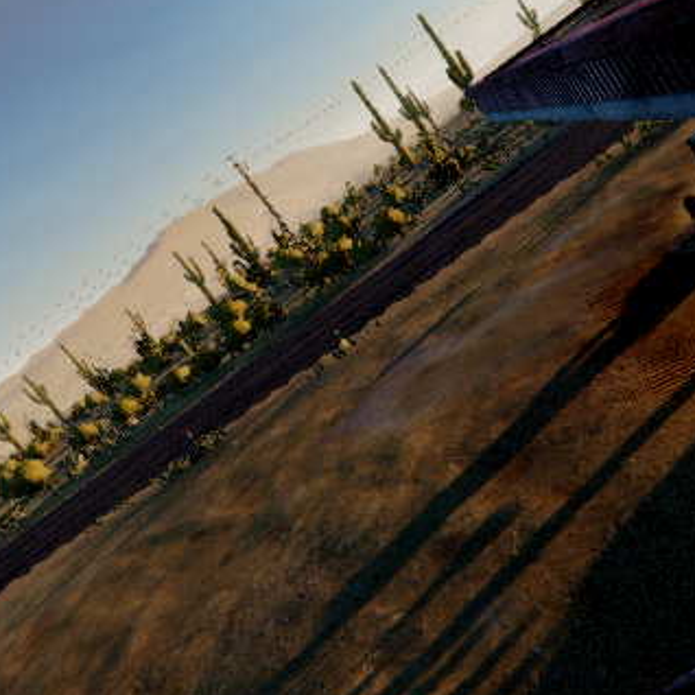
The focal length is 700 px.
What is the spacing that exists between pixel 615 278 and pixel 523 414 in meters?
4.05

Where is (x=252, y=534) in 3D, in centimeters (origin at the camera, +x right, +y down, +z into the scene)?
(-196, 394, 1605)

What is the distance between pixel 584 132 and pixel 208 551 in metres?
20.5

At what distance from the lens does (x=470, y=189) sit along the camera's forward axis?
1319 inches

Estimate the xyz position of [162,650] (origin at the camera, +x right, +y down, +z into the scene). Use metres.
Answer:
(-3.36, 5.57, 14.39)

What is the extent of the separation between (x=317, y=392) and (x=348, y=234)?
2987 centimetres

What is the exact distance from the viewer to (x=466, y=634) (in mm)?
8444

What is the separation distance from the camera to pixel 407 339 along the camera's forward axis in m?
19.8

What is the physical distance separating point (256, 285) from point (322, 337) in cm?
3166

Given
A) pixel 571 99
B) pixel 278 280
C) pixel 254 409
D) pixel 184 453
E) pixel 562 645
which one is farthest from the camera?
pixel 278 280

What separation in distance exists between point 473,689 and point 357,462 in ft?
25.1

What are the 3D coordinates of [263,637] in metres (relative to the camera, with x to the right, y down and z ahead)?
(-1.25, 4.50, 11.90)

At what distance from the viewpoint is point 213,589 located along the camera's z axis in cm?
1510

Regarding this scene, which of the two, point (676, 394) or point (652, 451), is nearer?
point (652, 451)

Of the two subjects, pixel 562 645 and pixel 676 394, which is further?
pixel 676 394

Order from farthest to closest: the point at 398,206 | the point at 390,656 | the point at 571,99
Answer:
the point at 398,206 → the point at 390,656 → the point at 571,99

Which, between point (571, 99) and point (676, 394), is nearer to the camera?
point (571, 99)

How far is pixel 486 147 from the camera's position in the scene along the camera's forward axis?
42.2m

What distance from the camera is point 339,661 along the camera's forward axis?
986 cm

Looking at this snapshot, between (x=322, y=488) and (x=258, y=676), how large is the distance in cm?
473

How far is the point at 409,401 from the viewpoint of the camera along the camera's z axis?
52.3 ft

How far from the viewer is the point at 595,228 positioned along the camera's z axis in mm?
16724

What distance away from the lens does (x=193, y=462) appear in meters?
24.9
